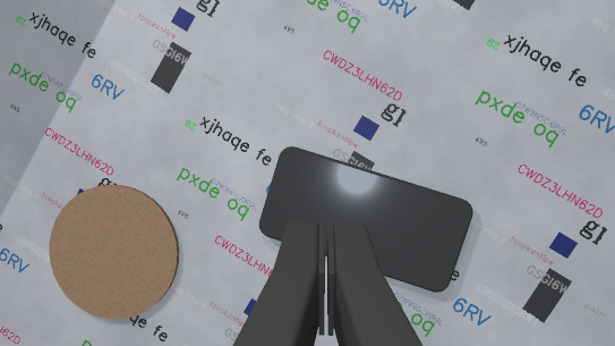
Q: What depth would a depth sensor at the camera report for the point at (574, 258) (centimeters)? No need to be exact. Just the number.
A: 30
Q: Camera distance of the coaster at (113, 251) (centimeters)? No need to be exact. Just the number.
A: 33
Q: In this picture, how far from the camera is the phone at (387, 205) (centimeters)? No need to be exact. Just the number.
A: 30
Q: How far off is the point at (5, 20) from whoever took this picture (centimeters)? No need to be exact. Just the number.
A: 34
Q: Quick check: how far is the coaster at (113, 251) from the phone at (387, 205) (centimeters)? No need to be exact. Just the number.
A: 21
